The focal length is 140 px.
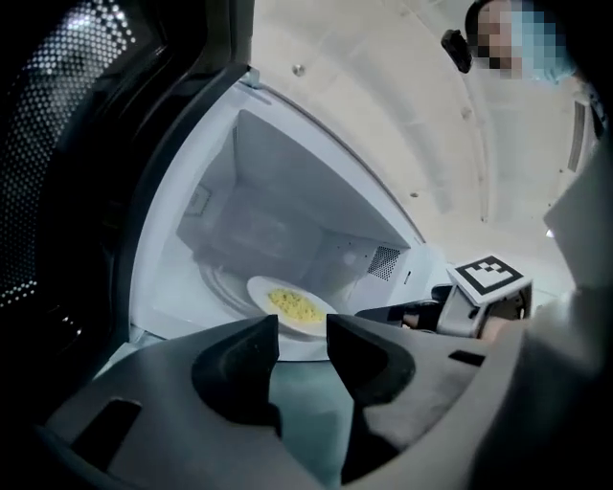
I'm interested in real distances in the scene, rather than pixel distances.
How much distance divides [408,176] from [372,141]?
134.4 cm

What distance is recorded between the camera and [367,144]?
2846mm

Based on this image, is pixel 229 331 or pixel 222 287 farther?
pixel 222 287

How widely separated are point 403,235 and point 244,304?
0.772 ft

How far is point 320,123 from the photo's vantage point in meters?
0.106

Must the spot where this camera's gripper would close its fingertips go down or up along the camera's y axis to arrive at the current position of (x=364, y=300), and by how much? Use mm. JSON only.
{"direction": "down", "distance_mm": 50}

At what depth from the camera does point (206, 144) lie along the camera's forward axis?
7.8cm

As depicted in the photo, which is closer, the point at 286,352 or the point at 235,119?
the point at 235,119

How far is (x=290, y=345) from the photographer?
15.4cm

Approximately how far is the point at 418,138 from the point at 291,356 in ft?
11.804

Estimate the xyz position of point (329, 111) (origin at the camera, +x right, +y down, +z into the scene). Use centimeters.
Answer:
(50.0, -285.9, 241.4)

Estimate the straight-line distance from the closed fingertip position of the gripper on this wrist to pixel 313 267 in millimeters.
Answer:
308

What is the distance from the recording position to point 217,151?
3.86 inches

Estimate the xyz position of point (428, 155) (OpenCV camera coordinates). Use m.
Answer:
(2.548, -1.854, 2.159)

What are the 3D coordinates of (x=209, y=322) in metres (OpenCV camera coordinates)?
(-0.092, 0.075, 0.113)

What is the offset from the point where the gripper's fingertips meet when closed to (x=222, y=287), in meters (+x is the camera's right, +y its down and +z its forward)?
(-0.112, 0.001, 0.053)

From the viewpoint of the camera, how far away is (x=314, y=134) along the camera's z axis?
0.108 metres

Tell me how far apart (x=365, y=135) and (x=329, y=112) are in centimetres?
92.6

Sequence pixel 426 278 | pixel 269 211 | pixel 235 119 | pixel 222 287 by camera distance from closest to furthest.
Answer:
pixel 235 119, pixel 222 287, pixel 426 278, pixel 269 211

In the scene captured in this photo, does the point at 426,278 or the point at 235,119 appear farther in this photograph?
the point at 426,278

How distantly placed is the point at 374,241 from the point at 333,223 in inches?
3.95

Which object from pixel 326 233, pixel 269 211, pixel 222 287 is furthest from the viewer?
pixel 326 233

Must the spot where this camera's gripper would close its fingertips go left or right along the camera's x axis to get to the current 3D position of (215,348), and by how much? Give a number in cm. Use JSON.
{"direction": "left", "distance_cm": 4.5}

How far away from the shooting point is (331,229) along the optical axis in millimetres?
386

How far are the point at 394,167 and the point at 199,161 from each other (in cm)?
427.6

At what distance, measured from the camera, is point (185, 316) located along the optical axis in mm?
100

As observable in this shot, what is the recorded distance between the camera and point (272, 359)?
0.269 feet
